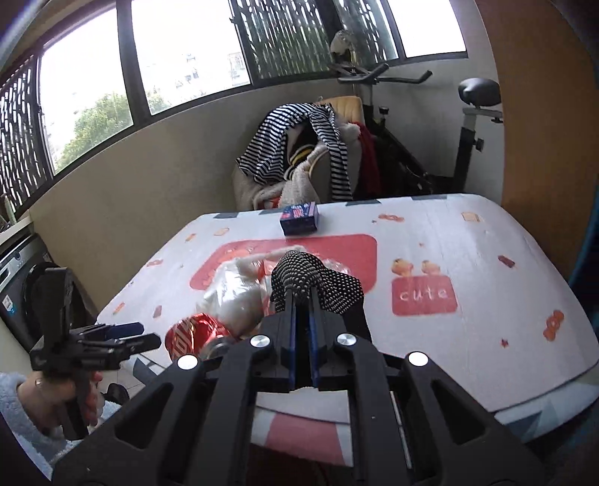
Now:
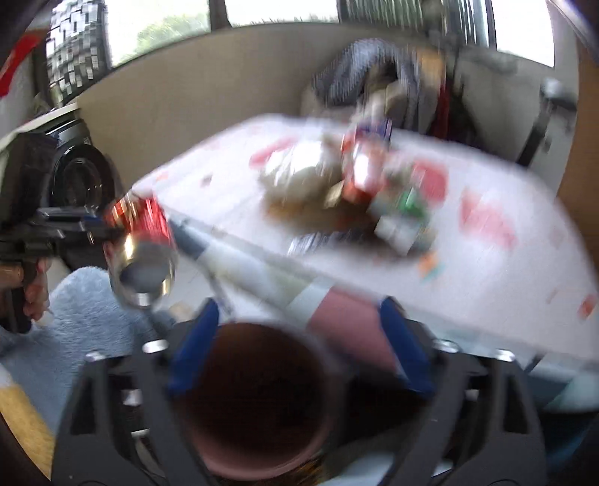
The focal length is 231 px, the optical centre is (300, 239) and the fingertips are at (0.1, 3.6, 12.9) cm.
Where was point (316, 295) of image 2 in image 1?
[265, 421]
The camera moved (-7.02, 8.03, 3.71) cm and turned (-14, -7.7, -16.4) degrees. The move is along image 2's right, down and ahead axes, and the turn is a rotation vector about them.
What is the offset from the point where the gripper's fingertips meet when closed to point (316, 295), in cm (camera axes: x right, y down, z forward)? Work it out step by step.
In image 1: (265, 421)
Lens distortion: too large to triangulate
Depth by eye ≈ 19.4 cm
Right of the camera = (x - centre x) · depth / focal length = (316 - 300) · 19.4 / 231 = 1.3 cm
Down from the camera = (y - centre y) · depth / focal length = (295 - 239) · 19.4 / 231 = 4.7 cm
Offset = (right, down, depth) - fingertips = (1.3, 4.7, 19.4) - (0.1, 3.6, 12.9) = (1.2, 1.1, 6.5) cm
Between the fingers? no
